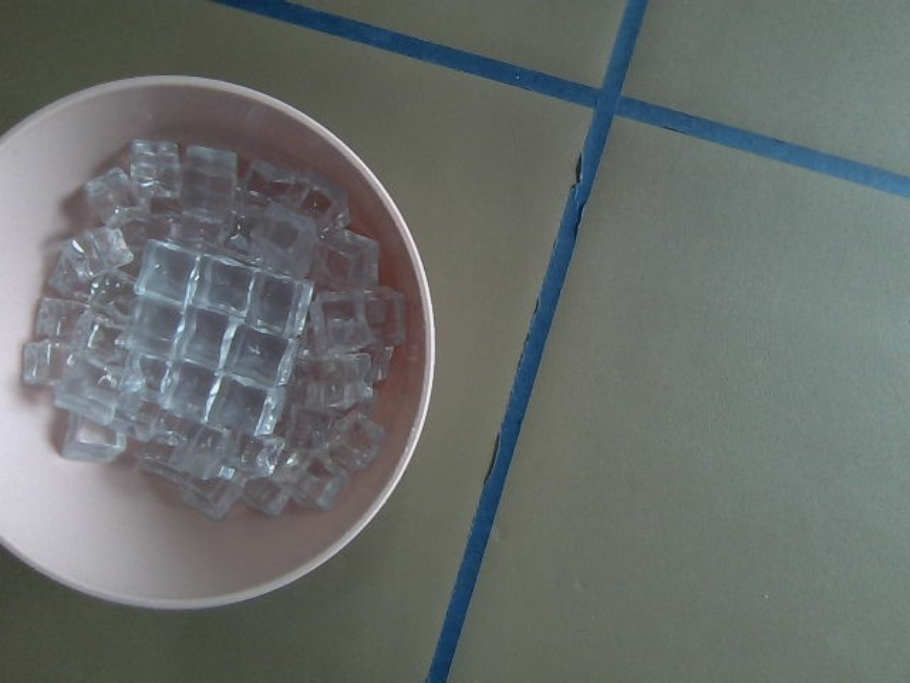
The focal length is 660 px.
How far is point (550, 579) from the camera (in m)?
0.341
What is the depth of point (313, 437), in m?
0.296
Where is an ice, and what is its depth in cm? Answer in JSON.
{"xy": [90, 441], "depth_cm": 29.8}
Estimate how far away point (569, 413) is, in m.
0.338
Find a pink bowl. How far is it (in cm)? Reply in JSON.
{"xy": [108, 532], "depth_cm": 28.6}
